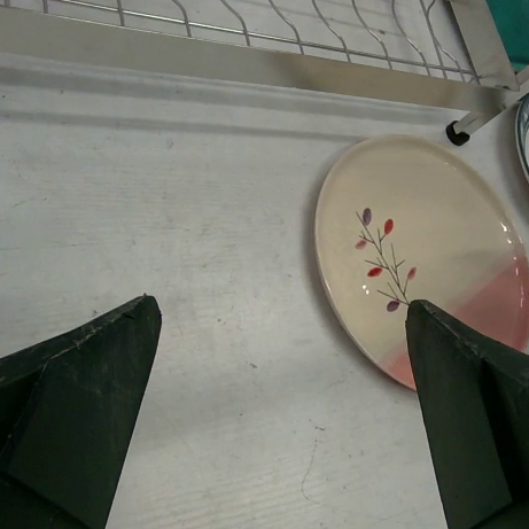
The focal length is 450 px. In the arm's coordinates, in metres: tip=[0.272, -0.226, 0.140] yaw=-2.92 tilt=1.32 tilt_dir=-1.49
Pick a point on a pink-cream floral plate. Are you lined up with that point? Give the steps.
Pink-cream floral plate: pixel (413, 227)
Where the gripper would land if lowered vertically: (184, 365)
Offset right in the image ≈ 0.171 m
Offset up in the image ≈ 0.121 m
Image right, in the arm's axes = (cos(yaw), sin(yaw)) = (cos(-2.92), sin(-2.92)) = (-0.976, -0.220)
Image up, in the arm's axes = (-sin(yaw), cos(yaw)) = (0.220, -0.976)
Move = offset right * image right + offset up * image up = 0.171 * (-0.976, -0.220) + 0.121 * (0.220, -0.976) = (-0.140, -0.156) m
New position = tip + move = (0.272, -0.226) + (-0.140, -0.156) = (0.132, -0.382) m
Length of the move = sqrt((-0.140)^2 + (-0.156)^2) = 0.210 m
Lined up (within 0.02 m)? 0.210 >= 0.02, so no
